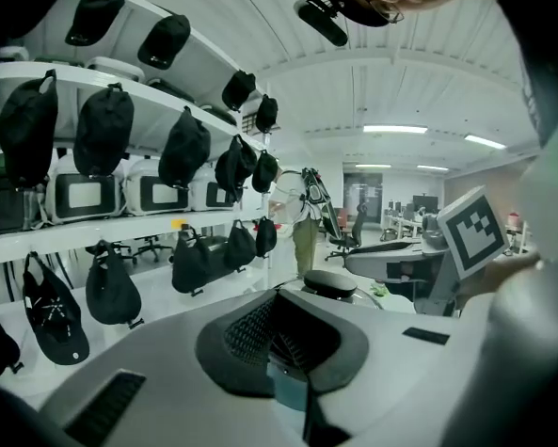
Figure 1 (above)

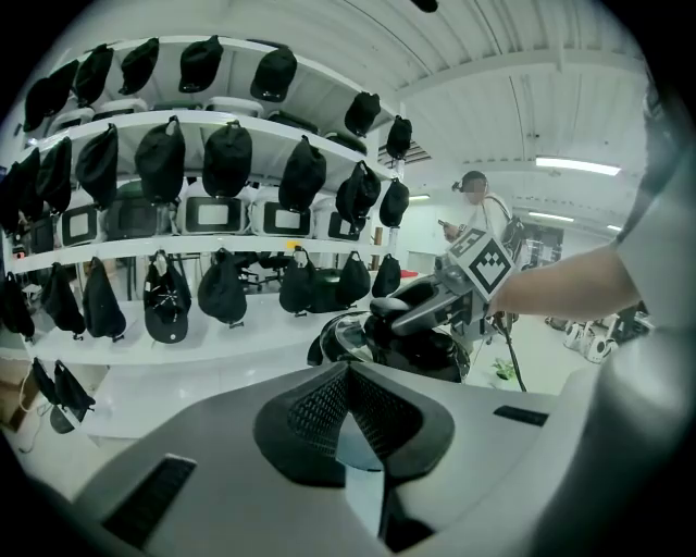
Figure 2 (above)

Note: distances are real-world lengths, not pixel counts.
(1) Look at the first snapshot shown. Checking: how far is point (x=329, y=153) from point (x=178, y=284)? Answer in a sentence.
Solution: Measured point to point, point (x=329, y=153) and point (x=178, y=284) are 479.7 cm apart.
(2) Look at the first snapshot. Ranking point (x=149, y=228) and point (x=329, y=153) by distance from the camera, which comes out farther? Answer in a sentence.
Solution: Of the two, point (x=149, y=228) and point (x=329, y=153), the farther is point (x=329, y=153).
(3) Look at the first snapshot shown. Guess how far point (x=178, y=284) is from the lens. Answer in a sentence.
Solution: The range from the camera to point (x=178, y=284) is 41.6 cm.
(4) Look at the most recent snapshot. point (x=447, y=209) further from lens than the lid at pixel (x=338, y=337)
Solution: Yes.
